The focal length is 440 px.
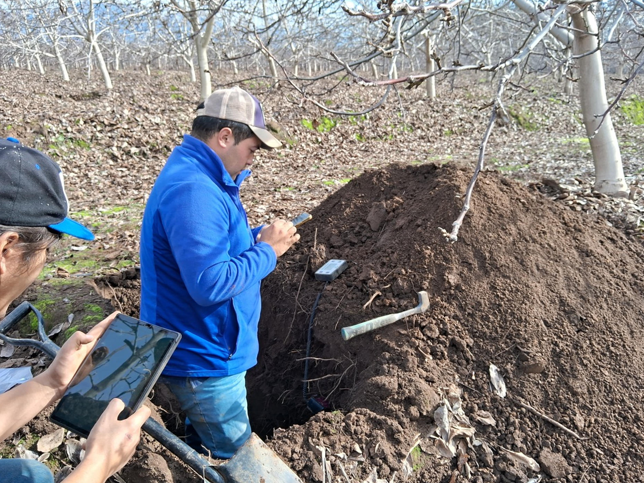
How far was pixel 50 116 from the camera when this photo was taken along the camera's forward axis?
9.06 meters

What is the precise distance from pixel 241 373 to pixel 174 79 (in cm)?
2361

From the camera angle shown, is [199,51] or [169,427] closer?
[169,427]

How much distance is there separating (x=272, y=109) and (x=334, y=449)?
1210 centimetres

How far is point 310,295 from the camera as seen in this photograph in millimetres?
3324

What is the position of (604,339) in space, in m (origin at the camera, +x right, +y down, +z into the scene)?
(1.74, 0.60, 2.70)

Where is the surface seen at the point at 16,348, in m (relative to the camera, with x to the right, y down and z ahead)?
(-2.21, 0.78, 3.16)

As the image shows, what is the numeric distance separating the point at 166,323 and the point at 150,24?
659 inches

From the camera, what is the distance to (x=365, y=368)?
2.74 meters

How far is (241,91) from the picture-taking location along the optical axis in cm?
225

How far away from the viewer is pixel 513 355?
2617 mm

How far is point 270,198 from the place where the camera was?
20.2ft

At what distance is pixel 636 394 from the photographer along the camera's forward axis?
2.49m

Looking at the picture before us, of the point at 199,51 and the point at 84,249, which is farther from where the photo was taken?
the point at 199,51

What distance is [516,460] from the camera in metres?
2.26

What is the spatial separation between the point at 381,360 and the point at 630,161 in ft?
25.0

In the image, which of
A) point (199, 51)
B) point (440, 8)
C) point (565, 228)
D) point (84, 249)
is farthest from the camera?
point (199, 51)

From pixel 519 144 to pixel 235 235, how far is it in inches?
449

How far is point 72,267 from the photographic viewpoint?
4.23 m

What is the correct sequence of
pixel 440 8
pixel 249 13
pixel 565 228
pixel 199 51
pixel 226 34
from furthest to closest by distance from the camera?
pixel 226 34
pixel 199 51
pixel 249 13
pixel 565 228
pixel 440 8

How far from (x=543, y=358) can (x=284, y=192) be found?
4.61m

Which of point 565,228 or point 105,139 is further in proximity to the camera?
point 105,139

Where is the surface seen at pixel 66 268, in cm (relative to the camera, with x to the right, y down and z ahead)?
(-246, 26, 420)
